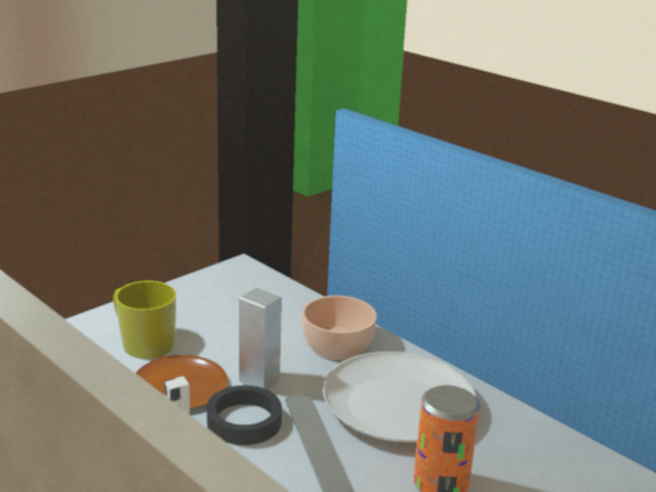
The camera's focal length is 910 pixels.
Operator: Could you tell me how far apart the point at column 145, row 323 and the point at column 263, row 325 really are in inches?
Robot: 7.5 inches
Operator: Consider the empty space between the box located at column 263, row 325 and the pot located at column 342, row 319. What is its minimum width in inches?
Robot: 3.0 inches
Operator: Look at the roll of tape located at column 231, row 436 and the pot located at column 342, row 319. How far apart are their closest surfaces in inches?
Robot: 5.2 inches
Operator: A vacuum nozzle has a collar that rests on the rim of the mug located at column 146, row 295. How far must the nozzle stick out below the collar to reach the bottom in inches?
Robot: 3.2 inches
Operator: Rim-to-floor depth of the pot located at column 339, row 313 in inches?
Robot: 1.8 inches
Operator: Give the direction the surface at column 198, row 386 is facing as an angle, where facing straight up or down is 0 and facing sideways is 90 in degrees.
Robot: 0 deg
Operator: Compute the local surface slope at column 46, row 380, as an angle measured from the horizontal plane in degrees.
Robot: 90 deg
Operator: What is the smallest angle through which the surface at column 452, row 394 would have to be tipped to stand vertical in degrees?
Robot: 90 deg
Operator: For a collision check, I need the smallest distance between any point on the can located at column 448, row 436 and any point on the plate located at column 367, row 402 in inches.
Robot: 1.0 inches
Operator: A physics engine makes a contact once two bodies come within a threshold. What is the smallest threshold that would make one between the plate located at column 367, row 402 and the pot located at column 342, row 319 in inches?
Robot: 0.6 inches
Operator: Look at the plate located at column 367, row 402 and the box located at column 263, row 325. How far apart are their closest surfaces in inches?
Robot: 2.6 inches
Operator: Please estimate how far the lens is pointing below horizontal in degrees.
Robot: 26 deg
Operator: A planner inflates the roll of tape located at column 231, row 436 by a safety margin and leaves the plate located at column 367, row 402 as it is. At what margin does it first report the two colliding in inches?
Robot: 2.3 inches
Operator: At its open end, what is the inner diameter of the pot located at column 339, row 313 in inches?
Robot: 4.0 inches
